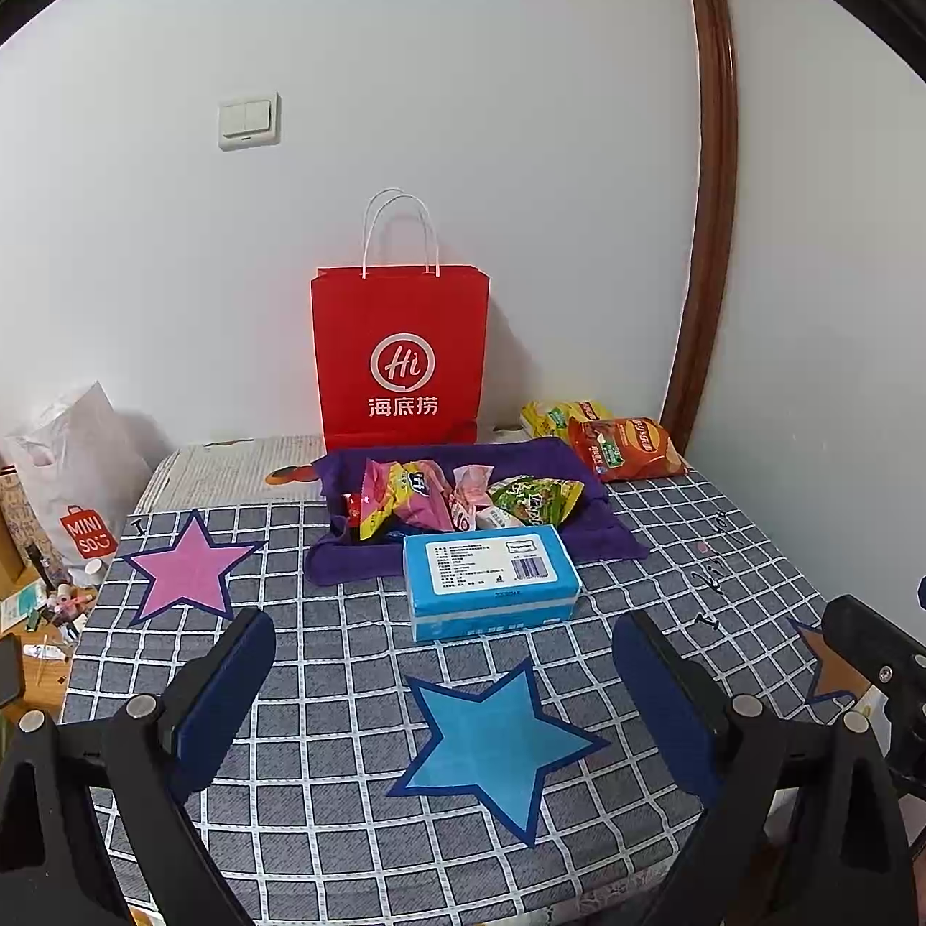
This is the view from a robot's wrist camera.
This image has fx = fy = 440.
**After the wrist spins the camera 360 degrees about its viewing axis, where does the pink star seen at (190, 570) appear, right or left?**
left

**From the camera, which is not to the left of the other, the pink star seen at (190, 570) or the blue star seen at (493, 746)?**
the blue star

